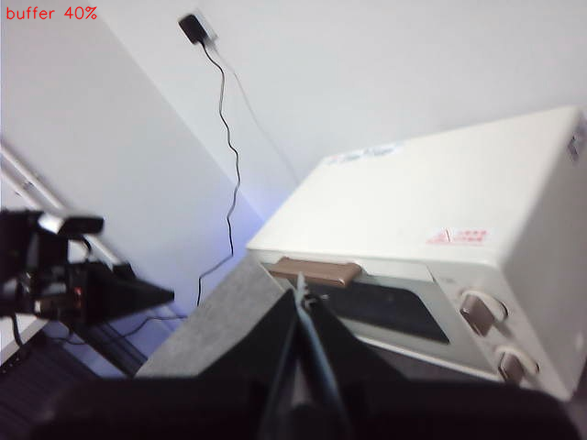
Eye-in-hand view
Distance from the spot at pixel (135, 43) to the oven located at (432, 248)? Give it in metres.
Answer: 0.955
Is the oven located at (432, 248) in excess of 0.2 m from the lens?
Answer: yes
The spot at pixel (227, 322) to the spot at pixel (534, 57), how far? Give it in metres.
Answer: 0.700
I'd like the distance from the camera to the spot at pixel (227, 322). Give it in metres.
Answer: 0.864
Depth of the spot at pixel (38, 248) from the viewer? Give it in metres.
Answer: 0.352
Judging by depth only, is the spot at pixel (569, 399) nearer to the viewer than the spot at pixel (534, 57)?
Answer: yes
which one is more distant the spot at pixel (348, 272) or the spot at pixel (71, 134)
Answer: spot at pixel (71, 134)
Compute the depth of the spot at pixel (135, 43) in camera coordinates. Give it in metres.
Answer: 1.009
